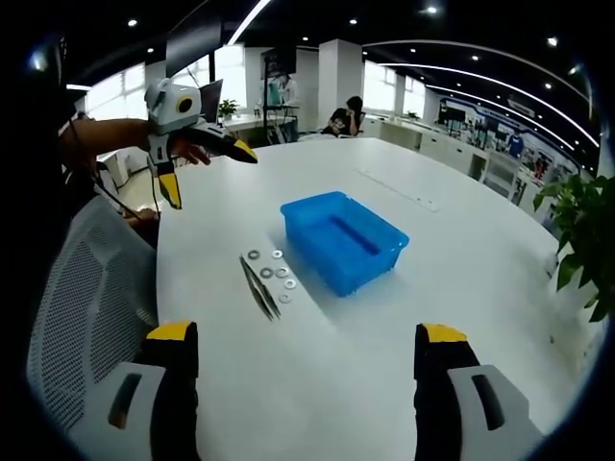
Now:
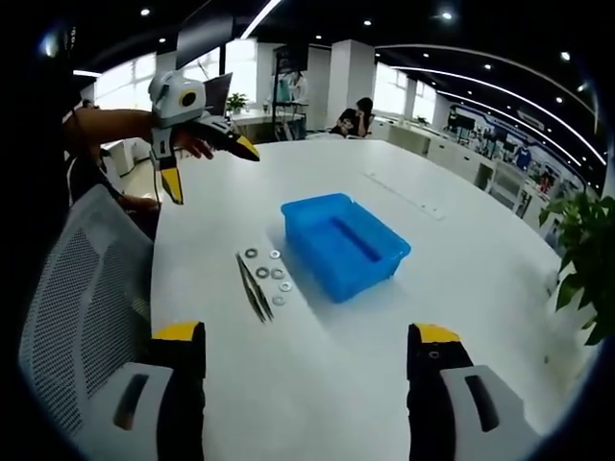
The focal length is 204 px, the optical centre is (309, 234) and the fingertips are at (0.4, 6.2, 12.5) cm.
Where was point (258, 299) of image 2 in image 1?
[264, 298]
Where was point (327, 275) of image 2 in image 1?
[329, 270]
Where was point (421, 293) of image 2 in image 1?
[422, 283]
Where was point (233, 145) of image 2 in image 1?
[230, 149]
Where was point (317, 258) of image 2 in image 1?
[319, 255]
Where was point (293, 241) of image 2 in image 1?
[294, 240]
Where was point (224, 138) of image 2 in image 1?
[221, 143]
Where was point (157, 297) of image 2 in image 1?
[163, 305]
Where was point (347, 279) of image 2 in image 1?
[349, 273]
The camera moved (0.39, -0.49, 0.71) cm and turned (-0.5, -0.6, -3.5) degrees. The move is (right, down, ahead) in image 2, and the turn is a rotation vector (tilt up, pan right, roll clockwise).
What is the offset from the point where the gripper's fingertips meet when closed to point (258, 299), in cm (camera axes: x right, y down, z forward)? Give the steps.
Same point in image 1: (264, 298)
Lens distortion: small
With the camera's turn undone = (264, 298) rotated by (0.5, 0.6, 3.5) degrees = (263, 293)
Disparity in y = 293 − 299 = -6 px, too small to triangulate
Estimated depth ≈ 23.4 cm
Right of the camera ≈ -6.3 cm
Down from the camera ≈ 7.9 cm
Offset = (right, down, depth) − fingertips = (-6.3, 7.9, 23.4) − (0.4, 6.2, 12.5) = (-6.7, 1.7, 10.9) cm
Between the fingers? no
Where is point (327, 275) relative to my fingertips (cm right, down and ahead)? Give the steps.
Same point in image 1: (329, 270)
Lens distortion: small
With the camera's turn undone = (329, 270) rotated by (0.5, 0.6, 3.5) degrees = (329, 269)
Disparity in y = 269 − 275 = -6 px, too small to triangulate
Estimated depth ≈ 23.4 cm
Right of the camera = (x − centre x) × depth ÷ focal length = (327 − 309) × 23.4 ÷ 204 = 2.1 cm
Down from the camera = (y − centre y) × depth ÷ focal length = (275 − 234) × 23.4 ÷ 204 = 4.7 cm
Offset = (right, down, depth) − fingertips = (2.1, 4.7, 23.4) − (0.4, 6.2, 12.5) = (1.7, -1.5, 10.9) cm
Between the fingers? no
